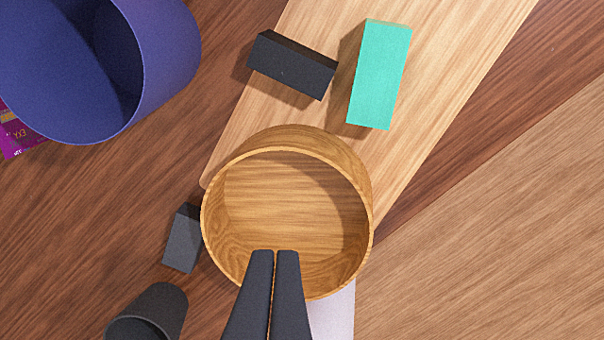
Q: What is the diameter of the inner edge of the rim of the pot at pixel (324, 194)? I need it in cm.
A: ~16.9 cm.
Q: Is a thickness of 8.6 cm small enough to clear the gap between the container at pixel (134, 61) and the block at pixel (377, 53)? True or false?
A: True.
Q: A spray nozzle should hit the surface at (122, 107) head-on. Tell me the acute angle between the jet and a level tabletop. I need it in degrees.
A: ~3 deg.
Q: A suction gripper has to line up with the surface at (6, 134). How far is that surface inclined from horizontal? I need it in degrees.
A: ~90 deg.
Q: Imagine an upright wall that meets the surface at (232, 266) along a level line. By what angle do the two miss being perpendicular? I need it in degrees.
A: ~90 deg.
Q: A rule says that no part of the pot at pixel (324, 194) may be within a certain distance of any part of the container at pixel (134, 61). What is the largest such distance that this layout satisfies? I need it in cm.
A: ~8.3 cm.
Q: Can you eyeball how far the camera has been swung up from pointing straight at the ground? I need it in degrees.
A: ~22 deg.
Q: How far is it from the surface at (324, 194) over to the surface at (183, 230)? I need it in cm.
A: ~17.0 cm.
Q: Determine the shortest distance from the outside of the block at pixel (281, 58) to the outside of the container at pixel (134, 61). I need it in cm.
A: ~5.8 cm.
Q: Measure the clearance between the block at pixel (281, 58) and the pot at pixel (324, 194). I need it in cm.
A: ~4.2 cm.
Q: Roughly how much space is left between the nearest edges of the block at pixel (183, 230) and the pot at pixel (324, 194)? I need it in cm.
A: ~1.6 cm.
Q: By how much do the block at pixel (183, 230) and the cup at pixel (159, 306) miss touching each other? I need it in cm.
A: ~4.4 cm.
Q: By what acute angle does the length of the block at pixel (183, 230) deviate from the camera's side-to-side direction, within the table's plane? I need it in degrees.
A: ~69 deg.
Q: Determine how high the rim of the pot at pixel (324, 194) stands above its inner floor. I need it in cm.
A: ~7.3 cm.
